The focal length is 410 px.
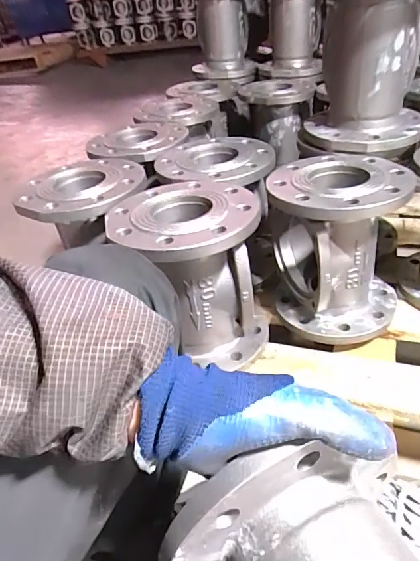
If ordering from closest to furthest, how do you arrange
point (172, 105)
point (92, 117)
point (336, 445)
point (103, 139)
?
1. point (336, 445)
2. point (103, 139)
3. point (172, 105)
4. point (92, 117)

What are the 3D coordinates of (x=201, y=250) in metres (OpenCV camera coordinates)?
(-0.008, -0.032, 0.452)

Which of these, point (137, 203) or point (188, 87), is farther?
point (188, 87)

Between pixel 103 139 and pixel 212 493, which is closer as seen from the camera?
pixel 212 493

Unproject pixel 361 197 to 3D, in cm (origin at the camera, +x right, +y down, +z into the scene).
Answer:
(18.4, -10.1, 49.1)

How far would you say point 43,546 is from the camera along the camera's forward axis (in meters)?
0.260

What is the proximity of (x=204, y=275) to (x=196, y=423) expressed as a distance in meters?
0.305

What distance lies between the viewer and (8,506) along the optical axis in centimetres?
25.9

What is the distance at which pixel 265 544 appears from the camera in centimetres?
25.2

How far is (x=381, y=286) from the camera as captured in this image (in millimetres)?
668

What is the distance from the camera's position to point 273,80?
1.058 meters

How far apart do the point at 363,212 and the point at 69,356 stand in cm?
37.7

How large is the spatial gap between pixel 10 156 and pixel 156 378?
6.942 feet

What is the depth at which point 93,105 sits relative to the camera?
98.49 inches

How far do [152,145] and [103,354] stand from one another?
2.020ft

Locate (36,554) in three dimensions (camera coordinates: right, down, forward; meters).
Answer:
(-0.105, 0.167, 0.257)

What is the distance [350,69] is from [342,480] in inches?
23.98

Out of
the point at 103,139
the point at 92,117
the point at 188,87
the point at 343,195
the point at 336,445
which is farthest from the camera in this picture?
the point at 92,117

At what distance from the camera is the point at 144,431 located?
0.233 meters

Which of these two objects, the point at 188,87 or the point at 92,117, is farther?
the point at 92,117

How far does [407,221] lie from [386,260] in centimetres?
16.6

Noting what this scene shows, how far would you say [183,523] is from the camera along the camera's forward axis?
0.249 metres

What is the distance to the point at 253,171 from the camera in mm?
613
